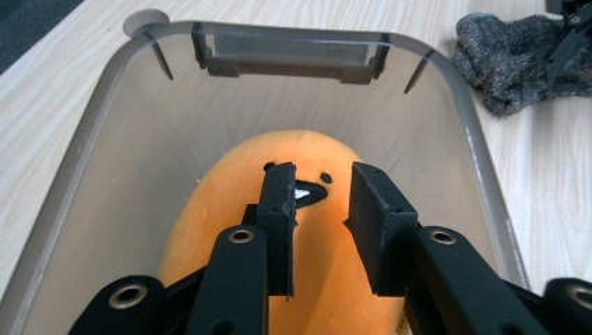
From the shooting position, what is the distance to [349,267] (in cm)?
9.6

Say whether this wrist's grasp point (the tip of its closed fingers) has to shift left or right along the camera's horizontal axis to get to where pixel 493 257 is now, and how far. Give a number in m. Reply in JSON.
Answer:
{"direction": "right", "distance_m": 0.058}

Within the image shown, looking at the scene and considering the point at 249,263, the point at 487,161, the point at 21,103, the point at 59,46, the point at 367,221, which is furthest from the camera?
the point at 59,46

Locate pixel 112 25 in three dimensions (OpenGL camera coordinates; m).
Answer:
(-0.200, 0.155, -0.328)

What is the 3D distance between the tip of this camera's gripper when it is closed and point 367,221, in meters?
0.029

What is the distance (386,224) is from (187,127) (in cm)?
15.1

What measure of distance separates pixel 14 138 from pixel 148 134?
0.196 metres

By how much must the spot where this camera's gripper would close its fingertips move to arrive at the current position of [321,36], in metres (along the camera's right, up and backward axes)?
(0.003, 0.074, -0.039)

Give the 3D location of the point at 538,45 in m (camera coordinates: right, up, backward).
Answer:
(0.230, 0.116, -0.286)

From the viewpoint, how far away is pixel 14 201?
0.237 meters

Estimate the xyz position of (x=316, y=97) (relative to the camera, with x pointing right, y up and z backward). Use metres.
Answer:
(0.012, 0.043, -0.185)

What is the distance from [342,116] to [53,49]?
315 mm

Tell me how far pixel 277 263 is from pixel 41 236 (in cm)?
8.4

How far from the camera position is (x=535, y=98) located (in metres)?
0.293

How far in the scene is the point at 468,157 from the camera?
12.0 centimetres

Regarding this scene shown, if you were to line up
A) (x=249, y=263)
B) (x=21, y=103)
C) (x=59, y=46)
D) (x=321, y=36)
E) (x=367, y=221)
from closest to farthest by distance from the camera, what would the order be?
(x=249, y=263)
(x=367, y=221)
(x=321, y=36)
(x=21, y=103)
(x=59, y=46)

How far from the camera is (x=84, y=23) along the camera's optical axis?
32.9 cm

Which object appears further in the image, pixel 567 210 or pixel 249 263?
pixel 567 210

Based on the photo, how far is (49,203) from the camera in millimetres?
106

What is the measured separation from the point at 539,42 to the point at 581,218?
0.165 meters

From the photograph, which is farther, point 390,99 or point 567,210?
point 567,210

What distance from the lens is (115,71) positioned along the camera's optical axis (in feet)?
0.443

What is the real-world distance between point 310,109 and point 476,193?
112mm

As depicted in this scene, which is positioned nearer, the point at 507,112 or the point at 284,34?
the point at 284,34

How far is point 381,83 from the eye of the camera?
16.8 cm

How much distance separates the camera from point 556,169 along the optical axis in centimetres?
27.0

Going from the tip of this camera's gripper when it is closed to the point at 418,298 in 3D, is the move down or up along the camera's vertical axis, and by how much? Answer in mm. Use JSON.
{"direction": "down", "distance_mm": 24}
